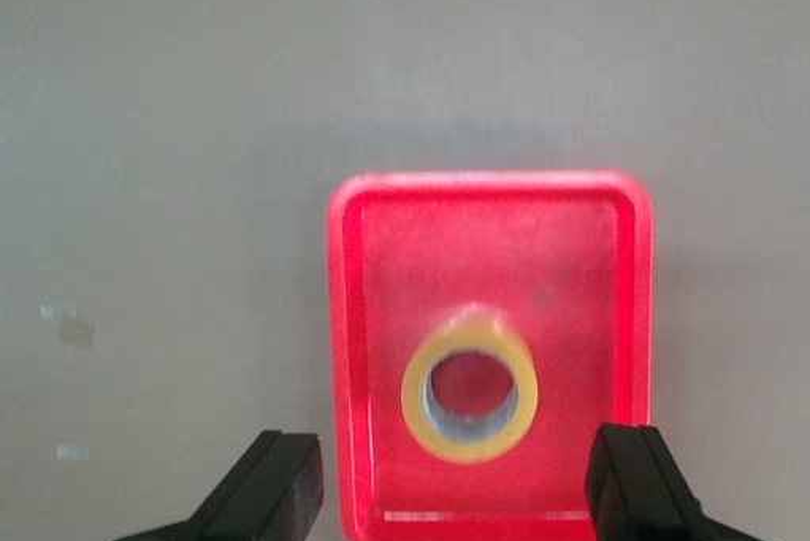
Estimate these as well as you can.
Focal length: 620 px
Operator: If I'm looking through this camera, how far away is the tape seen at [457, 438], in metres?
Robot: Around 0.505 m.
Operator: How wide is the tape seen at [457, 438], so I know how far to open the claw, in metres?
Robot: Somewhere near 0.116 m.
